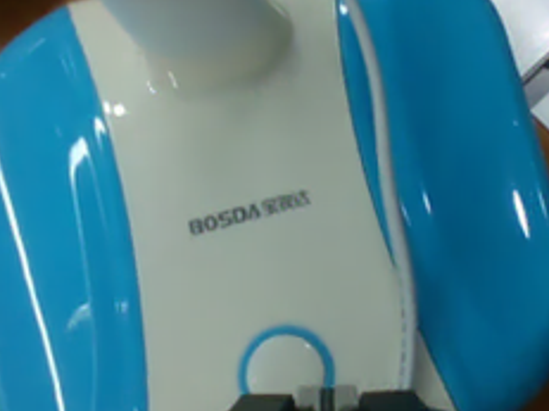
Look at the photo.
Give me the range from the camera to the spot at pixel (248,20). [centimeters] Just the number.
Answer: 28.3
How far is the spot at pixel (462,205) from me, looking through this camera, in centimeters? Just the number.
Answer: 30.1
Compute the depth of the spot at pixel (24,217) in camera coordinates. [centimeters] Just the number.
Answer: 31.9
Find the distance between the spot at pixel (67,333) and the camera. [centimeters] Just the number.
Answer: 31.0
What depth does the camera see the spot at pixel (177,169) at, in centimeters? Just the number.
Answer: 30.8
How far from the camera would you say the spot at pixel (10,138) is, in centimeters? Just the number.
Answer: 32.5
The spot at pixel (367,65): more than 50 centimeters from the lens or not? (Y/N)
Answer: N.
